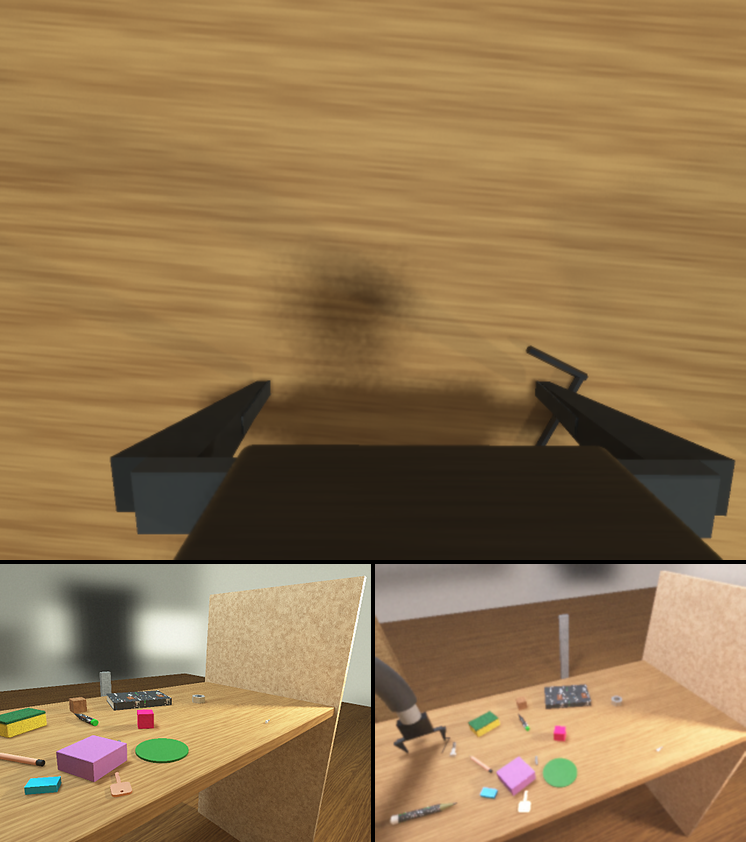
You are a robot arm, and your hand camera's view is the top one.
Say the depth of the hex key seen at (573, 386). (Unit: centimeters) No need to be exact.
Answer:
13 centimeters.
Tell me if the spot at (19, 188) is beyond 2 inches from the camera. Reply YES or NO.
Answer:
YES
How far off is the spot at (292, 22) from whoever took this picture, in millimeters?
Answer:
I'd say 120 millimeters.
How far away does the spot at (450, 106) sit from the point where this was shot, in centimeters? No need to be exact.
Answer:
About 12 centimeters from the camera.
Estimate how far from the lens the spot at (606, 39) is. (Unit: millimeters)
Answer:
That's 119 millimeters.
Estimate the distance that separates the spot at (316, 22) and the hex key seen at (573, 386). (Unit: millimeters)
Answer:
The distance is about 167 millimeters.
